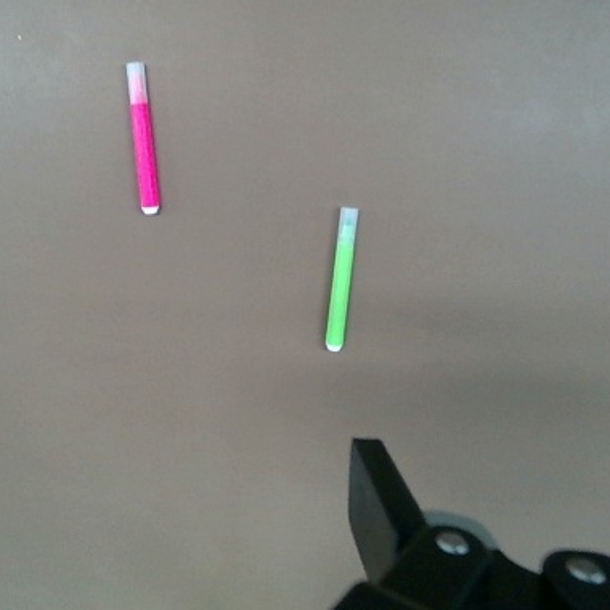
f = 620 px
If the green marker pen at <349, 215> shifted slightly left in the frame, would the horizontal distance between the green marker pen at <349, 215> and the pink pen at <135, 71> shrink?
[A] yes
[B] no

[A]

With the photo rotated by one half turn, is the pink pen at <135, 71> to the right or left of the green marker pen at <349, 215>?
[A] right
[B] left

[A]

